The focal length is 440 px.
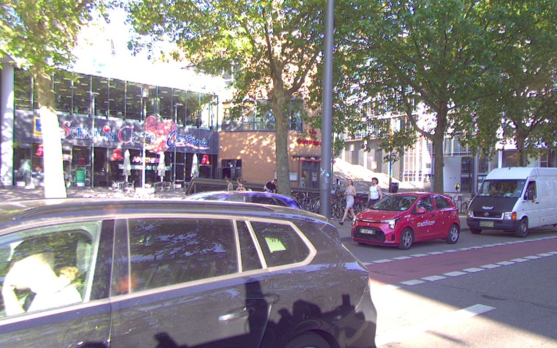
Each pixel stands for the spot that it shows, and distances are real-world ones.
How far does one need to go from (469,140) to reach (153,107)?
29484 millimetres

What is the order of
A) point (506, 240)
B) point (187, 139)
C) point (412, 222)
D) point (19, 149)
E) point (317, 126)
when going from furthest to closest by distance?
point (187, 139) → point (19, 149) → point (317, 126) → point (506, 240) → point (412, 222)

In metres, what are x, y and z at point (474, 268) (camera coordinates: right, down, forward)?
(3.82, 1.78, 8.55)

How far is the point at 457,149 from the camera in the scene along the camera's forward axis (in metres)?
70.6

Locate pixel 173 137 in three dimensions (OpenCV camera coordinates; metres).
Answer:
(-10.23, -3.42, 43.77)

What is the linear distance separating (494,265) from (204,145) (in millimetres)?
39065

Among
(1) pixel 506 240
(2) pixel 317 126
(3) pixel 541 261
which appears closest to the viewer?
(3) pixel 541 261

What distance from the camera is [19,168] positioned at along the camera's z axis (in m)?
37.9

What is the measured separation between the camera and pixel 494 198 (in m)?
15.7

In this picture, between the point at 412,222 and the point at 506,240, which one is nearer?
the point at 412,222

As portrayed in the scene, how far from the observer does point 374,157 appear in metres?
78.9

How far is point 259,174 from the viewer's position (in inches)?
1779

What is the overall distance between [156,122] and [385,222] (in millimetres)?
35035

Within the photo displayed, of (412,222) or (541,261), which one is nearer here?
(541,261)

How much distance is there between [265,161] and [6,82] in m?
22.9

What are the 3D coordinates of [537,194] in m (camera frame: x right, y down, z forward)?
(9.22, 0.71, 15.70)

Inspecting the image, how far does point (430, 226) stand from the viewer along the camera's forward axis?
39.9ft

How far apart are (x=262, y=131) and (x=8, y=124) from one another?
21.9 m

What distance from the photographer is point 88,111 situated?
128ft

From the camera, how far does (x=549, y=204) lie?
16.3m

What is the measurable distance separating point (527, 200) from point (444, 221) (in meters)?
4.85

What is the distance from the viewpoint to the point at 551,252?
10.8m

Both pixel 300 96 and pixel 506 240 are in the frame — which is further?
pixel 300 96
